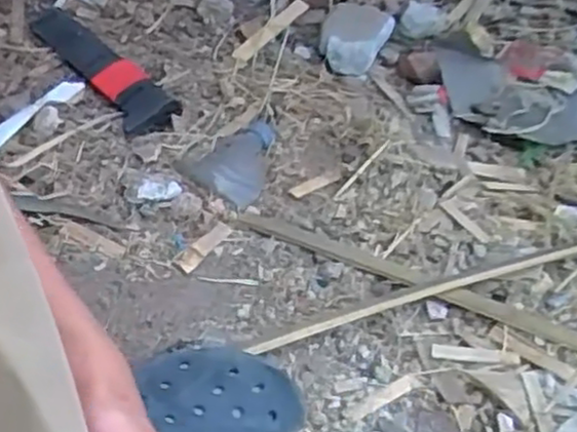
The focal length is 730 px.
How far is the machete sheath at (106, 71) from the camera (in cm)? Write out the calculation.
Edge pixels: (37, 14), (165, 129)
True span ≈ 22.0 cm
Span in pixels = √((165 − 37)² + (129 − 14)²) = 172 px
Depth = focal length × true span ÷ span in pixels = 730 × 22.0 ÷ 172 = 93.4 cm
